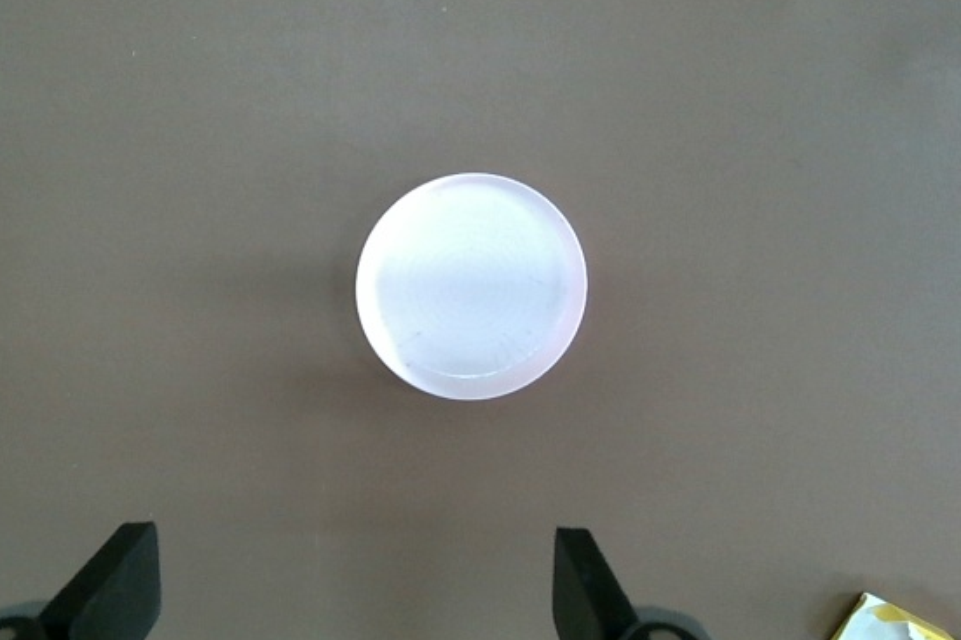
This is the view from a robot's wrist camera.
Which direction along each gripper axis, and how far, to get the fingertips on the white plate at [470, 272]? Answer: Right by 6.6 cm / up by 3.4 cm / forward by 39.5 cm.
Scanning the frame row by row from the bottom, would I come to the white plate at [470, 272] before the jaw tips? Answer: No.
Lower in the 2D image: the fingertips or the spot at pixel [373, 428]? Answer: The fingertips.
